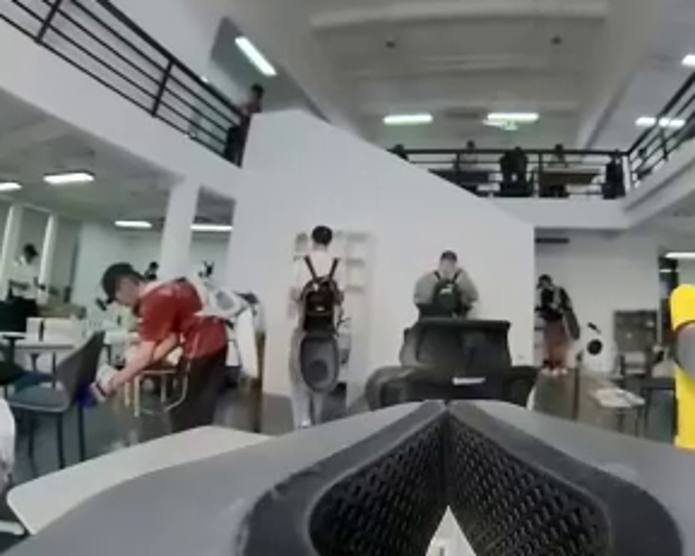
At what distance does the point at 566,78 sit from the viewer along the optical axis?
216.45 inches

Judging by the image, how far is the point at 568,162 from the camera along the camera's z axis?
5182mm

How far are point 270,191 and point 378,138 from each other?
4212 mm

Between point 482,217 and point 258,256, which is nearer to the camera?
point 482,217

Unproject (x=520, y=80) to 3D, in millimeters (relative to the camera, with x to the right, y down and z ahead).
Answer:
(3266, -3857, 5863)

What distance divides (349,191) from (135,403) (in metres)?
3.137

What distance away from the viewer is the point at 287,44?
5370 mm

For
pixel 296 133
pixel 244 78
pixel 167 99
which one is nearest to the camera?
pixel 167 99

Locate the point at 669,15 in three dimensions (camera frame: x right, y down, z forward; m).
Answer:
(4.092, -3.427, 2.785)

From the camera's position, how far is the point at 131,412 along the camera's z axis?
320.8cm

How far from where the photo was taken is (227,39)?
16.868 ft

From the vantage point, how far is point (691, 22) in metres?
3.059

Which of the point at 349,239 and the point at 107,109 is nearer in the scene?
the point at 107,109

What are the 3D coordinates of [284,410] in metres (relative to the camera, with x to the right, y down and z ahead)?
(-0.622, 1.273, 3.554)

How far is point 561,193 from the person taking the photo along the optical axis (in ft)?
16.842

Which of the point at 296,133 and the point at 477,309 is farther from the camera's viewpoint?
the point at 296,133

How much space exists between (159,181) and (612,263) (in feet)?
22.727

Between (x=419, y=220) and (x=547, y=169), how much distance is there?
112.20 inches

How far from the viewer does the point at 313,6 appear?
5.191 meters

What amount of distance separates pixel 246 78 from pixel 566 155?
5.795m

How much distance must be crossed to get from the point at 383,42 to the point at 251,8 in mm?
2429

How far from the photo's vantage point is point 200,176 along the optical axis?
4413mm

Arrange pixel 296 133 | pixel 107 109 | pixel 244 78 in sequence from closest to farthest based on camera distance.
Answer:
pixel 107 109
pixel 296 133
pixel 244 78
